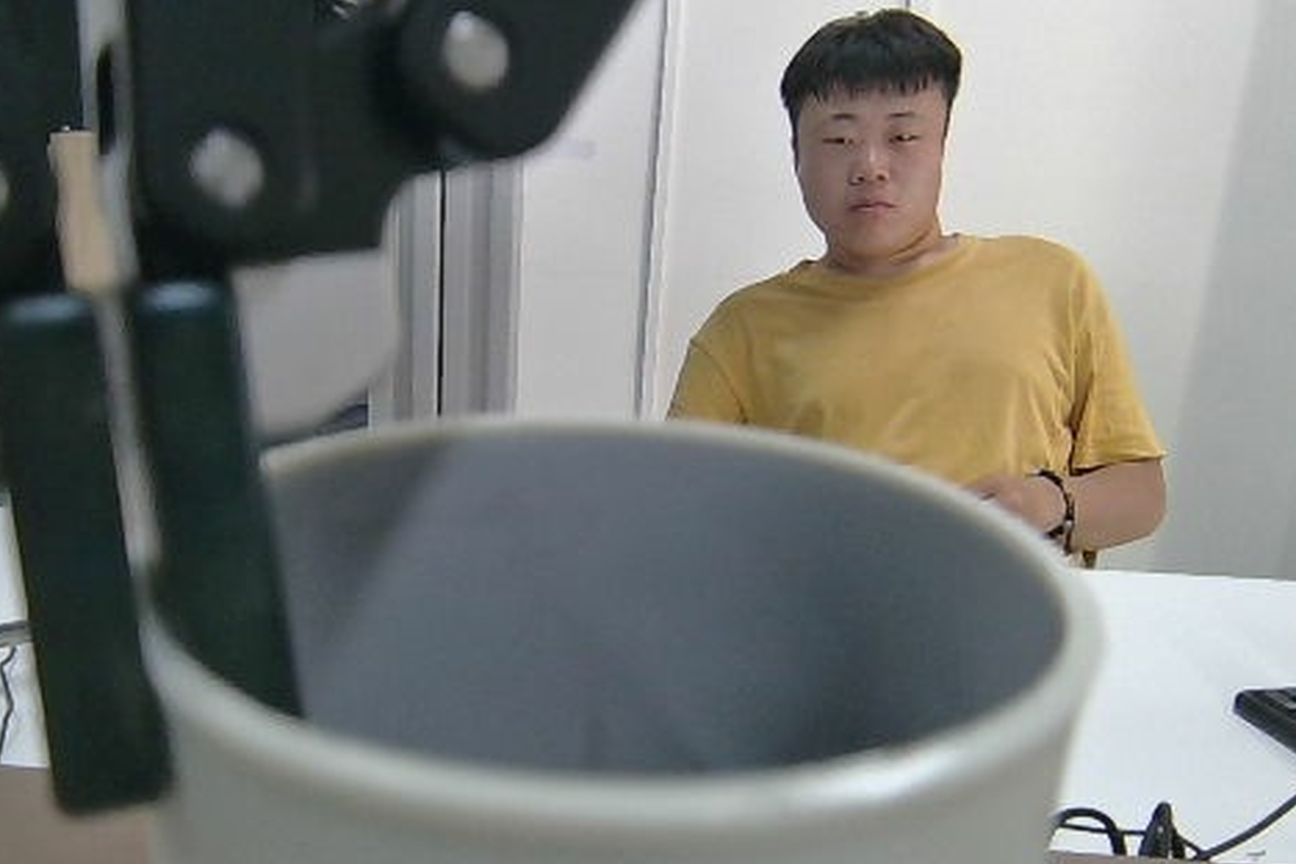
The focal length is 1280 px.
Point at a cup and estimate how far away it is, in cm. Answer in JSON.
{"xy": [635, 854], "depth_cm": 8.8}
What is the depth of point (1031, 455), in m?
1.463
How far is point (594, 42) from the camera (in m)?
0.105
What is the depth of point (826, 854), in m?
0.092
